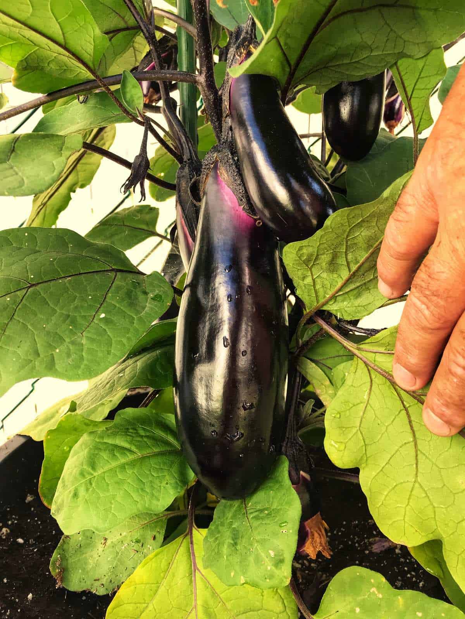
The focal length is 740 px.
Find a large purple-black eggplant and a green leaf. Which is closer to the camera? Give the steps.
Large purple-black eggplant: at (231, 349), depth ≈ 38.0 cm
Green leaf: at (115, 382), depth ≈ 46.2 cm
Comparison: 38.0 < 46.2
Closer to the camera: large purple-black eggplant
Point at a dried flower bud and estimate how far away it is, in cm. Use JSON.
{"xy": [139, 167], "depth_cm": 39.8}
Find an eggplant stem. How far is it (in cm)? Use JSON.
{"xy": [127, 165], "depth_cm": 50.0}
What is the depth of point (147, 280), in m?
0.444
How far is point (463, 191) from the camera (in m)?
0.301
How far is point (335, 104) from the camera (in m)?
0.441
